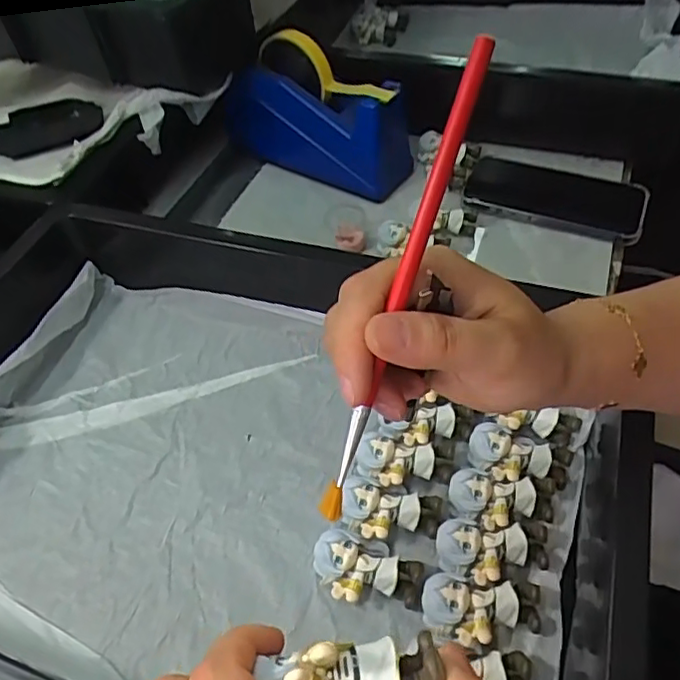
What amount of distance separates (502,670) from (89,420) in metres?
0.32

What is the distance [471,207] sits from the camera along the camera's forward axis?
0.57 meters

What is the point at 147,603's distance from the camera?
35.9 cm

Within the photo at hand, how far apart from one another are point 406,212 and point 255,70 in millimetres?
197

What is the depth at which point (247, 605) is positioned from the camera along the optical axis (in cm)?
35.5

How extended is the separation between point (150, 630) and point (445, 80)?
52.9 centimetres

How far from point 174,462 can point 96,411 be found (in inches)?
3.09

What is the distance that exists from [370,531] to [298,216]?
12.06 inches

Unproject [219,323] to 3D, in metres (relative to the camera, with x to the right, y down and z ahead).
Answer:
(-0.099, -0.014, 0.495)

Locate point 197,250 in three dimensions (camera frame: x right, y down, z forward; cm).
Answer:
(-10.6, -6.7, 44.9)

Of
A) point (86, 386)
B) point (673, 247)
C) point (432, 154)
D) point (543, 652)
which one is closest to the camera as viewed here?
point (543, 652)

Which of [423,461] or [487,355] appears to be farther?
[423,461]

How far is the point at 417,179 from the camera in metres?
0.62

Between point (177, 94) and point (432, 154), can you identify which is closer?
point (177, 94)

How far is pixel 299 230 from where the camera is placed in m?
0.56

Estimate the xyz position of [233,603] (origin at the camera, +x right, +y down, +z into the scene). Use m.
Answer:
(-0.063, 0.156, 0.356)

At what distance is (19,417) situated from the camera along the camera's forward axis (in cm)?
44.6

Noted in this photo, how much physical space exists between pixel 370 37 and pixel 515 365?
660 millimetres

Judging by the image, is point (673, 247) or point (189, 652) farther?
point (673, 247)

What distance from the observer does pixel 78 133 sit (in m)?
0.56

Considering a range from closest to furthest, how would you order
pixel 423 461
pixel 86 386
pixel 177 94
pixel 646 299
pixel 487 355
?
1. pixel 487 355
2. pixel 646 299
3. pixel 423 461
4. pixel 86 386
5. pixel 177 94

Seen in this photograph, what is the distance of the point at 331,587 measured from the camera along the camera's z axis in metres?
0.35

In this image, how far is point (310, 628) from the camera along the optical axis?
1.128ft
